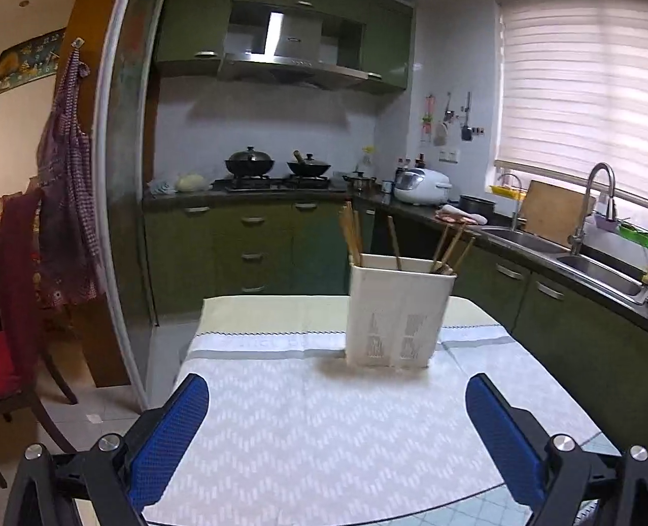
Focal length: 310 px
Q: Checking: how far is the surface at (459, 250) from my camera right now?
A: 1.2 m
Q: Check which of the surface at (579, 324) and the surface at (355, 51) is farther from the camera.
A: The surface at (355, 51)
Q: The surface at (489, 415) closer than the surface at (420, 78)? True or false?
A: True
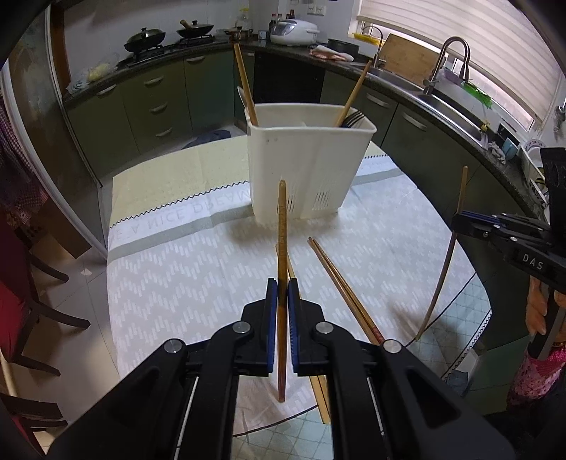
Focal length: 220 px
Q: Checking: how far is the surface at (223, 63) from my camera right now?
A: 1.2 m
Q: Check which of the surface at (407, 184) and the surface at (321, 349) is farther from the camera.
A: The surface at (407, 184)
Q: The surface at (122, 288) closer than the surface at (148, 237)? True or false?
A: True
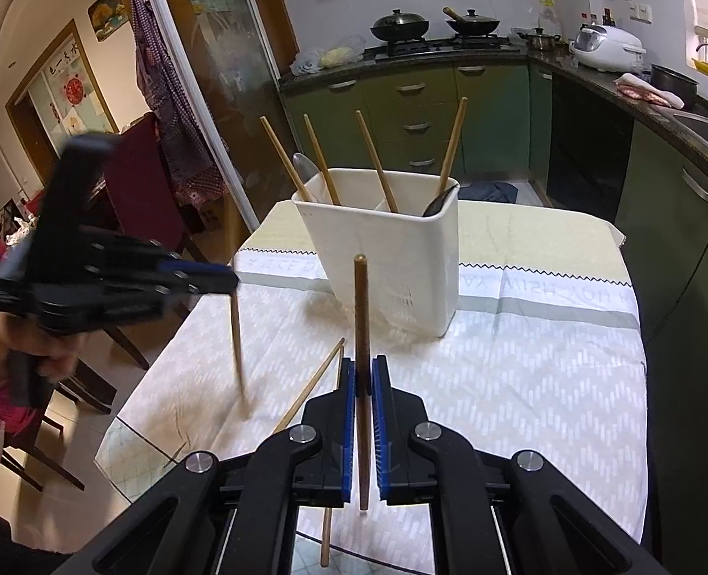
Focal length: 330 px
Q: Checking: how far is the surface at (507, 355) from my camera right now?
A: 0.3 m
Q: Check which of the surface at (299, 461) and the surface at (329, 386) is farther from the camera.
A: The surface at (329, 386)
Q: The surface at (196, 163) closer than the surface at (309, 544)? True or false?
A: False
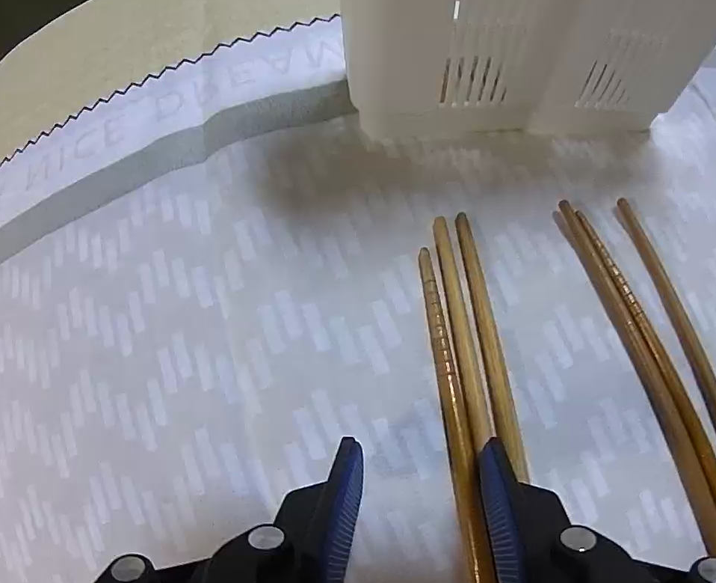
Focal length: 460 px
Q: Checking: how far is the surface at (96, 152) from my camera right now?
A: 0.2 m
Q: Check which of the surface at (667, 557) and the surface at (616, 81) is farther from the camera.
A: The surface at (616, 81)
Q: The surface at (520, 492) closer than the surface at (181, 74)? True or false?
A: True
